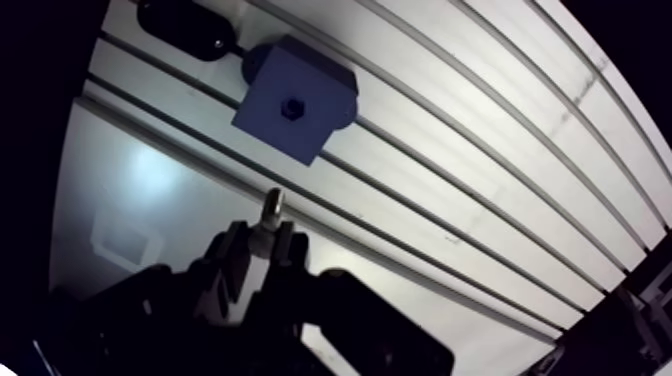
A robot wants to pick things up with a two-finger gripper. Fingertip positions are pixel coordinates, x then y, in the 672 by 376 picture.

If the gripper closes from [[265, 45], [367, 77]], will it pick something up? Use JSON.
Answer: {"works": true}

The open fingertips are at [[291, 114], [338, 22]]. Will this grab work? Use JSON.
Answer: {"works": false, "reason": "finger_hits_object"}

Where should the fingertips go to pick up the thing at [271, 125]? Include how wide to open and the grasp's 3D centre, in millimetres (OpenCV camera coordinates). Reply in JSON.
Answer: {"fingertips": [[264, 48], [362, 91]], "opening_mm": 89, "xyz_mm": [-15, -106, 303]}

